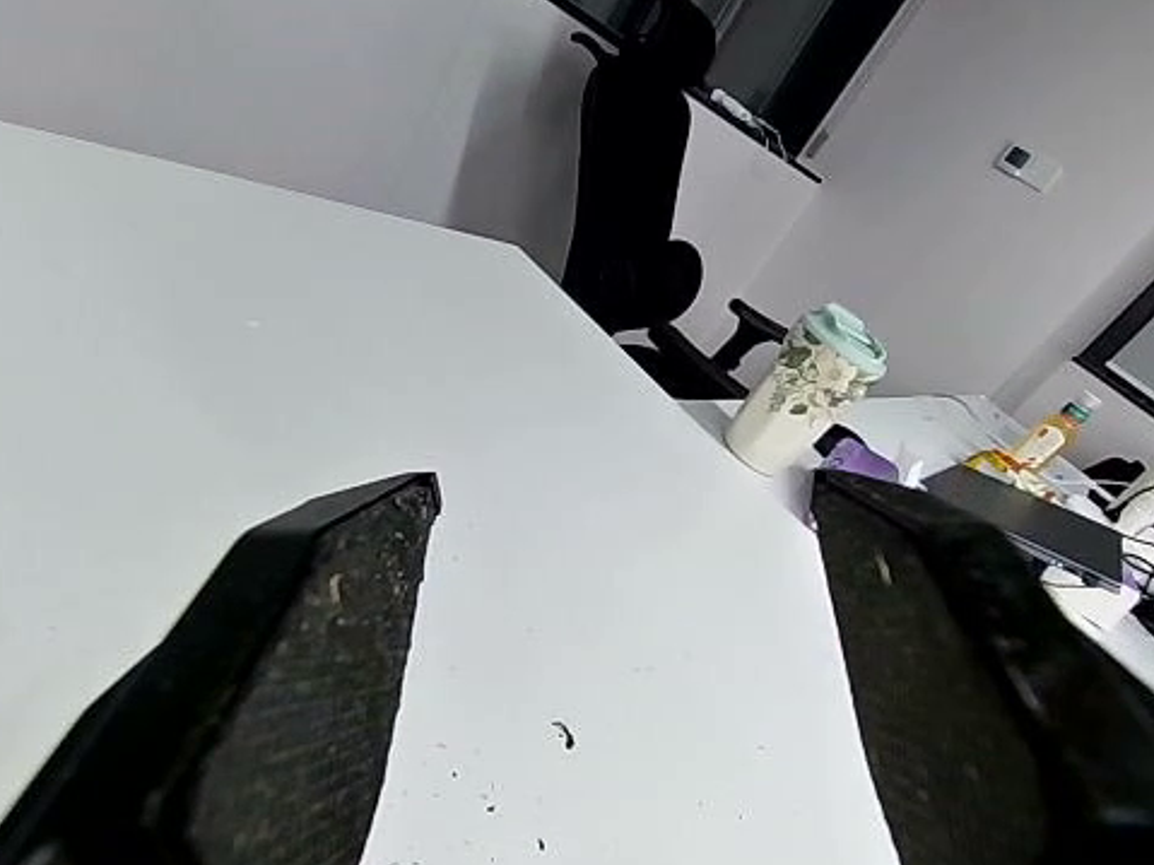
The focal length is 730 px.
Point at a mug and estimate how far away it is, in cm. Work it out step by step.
Location: (813, 384)
Edges: (735, 456), (864, 323)
Size in pixels = √((864 - 735)² + (456 - 323)²) = 185 px
Physical size ≈ 15.9 cm
Distance from the camera = focal length · physical size / size in pixels = 730 · 15.9 / 185 = 62.7 cm
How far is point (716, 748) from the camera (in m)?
0.35
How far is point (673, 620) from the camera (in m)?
0.41
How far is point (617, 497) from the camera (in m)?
0.49
